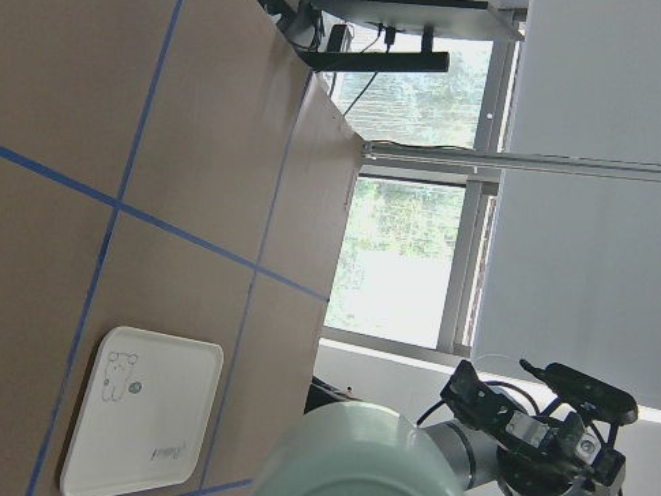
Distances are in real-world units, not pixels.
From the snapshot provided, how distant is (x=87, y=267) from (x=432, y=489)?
0.686m

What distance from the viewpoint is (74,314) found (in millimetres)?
740

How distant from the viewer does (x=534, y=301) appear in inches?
91.65

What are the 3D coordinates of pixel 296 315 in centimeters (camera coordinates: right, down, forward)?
(-7.3, 14.3, 134.5)

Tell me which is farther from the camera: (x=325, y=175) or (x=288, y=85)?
(x=325, y=175)

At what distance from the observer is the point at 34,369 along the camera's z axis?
27.52 inches

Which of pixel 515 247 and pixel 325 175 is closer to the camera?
pixel 325 175

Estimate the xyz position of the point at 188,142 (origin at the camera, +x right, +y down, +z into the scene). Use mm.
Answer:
(-202, -151, 893)

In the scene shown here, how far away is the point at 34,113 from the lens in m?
0.642

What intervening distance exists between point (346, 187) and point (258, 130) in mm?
466

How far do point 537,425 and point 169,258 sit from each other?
1.807 ft

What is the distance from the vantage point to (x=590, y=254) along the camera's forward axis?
2.280 meters

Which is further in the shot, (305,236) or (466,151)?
(466,151)

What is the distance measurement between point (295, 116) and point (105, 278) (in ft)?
1.784

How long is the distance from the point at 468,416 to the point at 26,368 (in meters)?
0.470

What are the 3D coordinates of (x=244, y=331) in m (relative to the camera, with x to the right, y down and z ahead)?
(-0.155, 0.151, 1.143)

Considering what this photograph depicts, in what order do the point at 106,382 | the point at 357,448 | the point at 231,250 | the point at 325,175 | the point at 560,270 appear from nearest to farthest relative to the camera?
the point at 357,448 → the point at 106,382 → the point at 231,250 → the point at 325,175 → the point at 560,270

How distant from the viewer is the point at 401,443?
150 mm

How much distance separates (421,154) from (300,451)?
1400 mm

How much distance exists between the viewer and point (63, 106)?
674mm

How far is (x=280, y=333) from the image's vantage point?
1287 millimetres

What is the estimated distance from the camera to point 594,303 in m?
2.259

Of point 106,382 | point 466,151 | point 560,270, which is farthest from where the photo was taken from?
point 560,270
